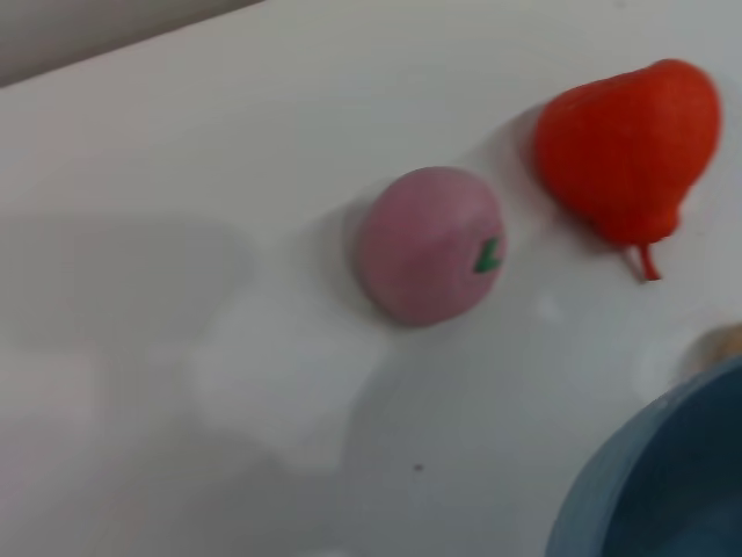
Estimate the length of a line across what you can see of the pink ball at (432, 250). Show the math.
Actual size ≈ 6.1 cm
Edge pixels: (397, 180), (463, 313)
Apparent size = √((463 − 397)² + (313 − 180)²) = 148 px
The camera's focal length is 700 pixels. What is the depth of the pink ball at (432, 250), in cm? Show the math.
Distance = focal length × actual size / apparent size = 700 × 6.1 / 148 = 28.9 cm
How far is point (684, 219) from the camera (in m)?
0.371
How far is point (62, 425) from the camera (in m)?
0.254
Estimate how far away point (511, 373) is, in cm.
31.0
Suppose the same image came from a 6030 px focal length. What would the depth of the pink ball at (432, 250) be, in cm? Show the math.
Distance = focal length × actual size / apparent size = 6030 × 6.1 / 148 = 248.5 cm
